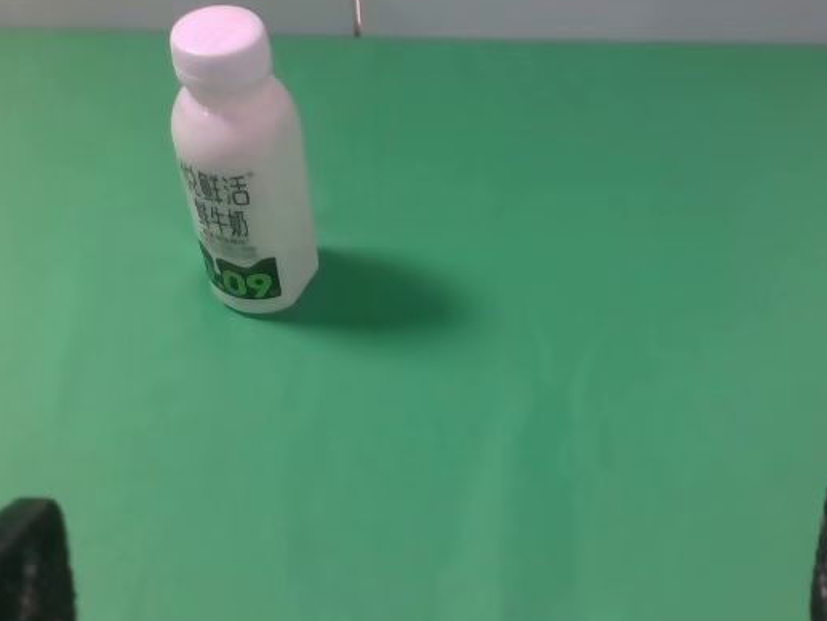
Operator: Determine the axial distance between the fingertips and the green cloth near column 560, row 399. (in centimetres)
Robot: 30.4 centimetres.
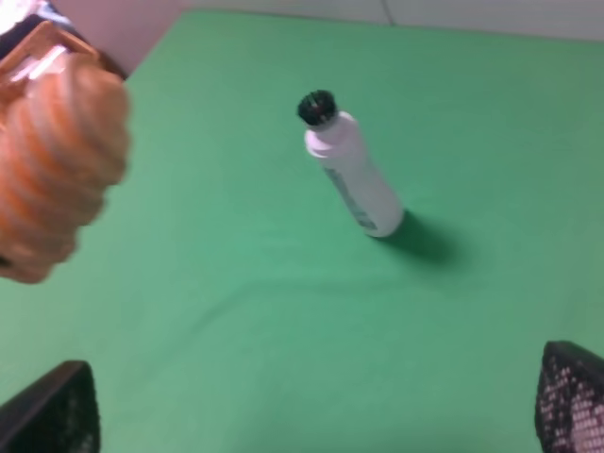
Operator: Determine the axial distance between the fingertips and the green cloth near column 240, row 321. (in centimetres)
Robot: 35.7 centimetres.
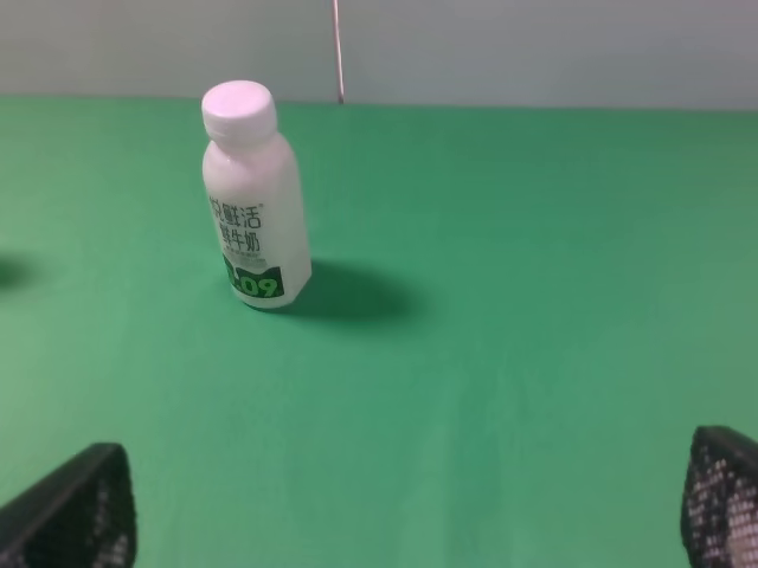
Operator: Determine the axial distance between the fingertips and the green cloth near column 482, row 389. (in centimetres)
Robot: 29.1 centimetres.
